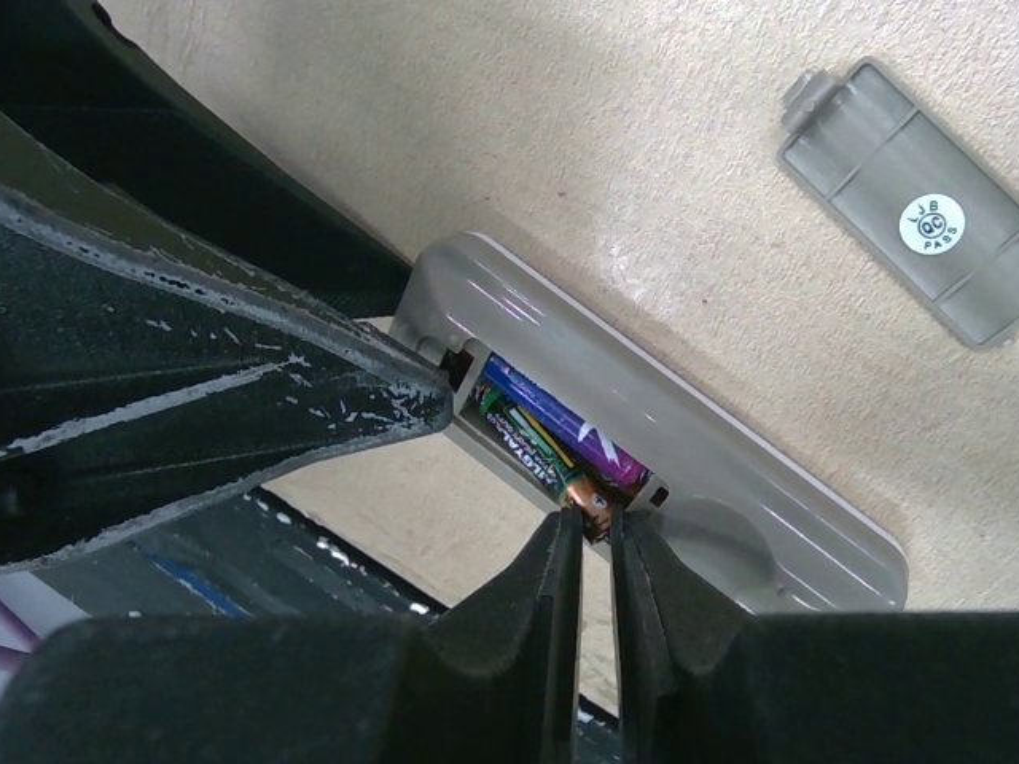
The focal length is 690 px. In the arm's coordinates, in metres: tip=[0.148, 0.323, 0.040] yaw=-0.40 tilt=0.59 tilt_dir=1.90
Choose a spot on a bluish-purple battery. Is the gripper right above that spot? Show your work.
Bluish-purple battery: pixel (620, 468)
Spot straight below the gripper: (612, 496)
Gap right in the image ≈ 0.001 m
Gap up in the image ≈ 0.006 m
Image right, in the arm's axes = (cos(yaw), sin(yaw)) = (cos(-0.40), sin(-0.40)) = (0.921, -0.389)
Image up, in the arm's axes = (-sin(yaw), cos(yaw)) = (0.389, 0.921)
Move = gap right × image right + gap up × image up = 0.001 × (0.921, -0.389) + 0.006 × (0.389, 0.921) = (0.003, 0.005) m
New position = tip + move = (0.148, 0.323) + (0.003, 0.005) = (0.151, 0.328) m
Distance to move = √(0.003² + 0.005²) = 0.006 m
Lined up (within 0.02 m)? 0.006 < 0.02, so yes
